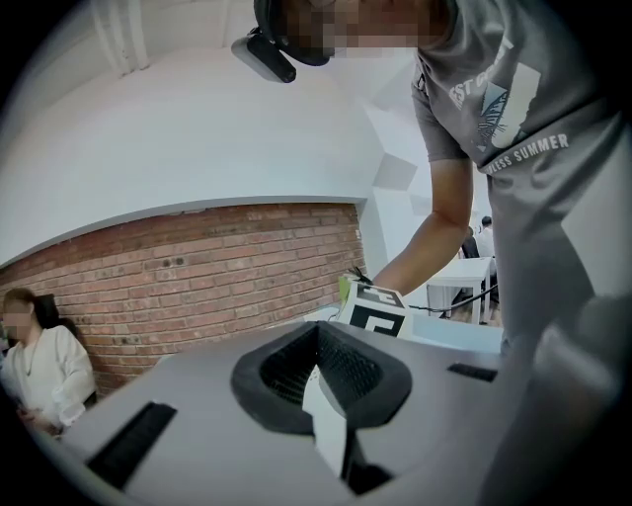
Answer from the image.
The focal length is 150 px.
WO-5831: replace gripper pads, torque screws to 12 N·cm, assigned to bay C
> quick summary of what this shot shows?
A wide-angle indoor view with a person in a printed T-shirt leaning over and reaching toward a black-and-white patterned marker, with black ridged gripper fingers in front and someone seated by a brick wall.
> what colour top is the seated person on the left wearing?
white or cream
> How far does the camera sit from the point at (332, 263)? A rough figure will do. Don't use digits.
Eighty-four centimetres.
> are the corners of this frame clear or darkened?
The corners are darkened to black by heavy vignetting.
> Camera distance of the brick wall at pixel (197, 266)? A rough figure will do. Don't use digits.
Fifty-five centimetres.
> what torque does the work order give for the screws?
12 N·cm
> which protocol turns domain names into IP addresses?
DNS
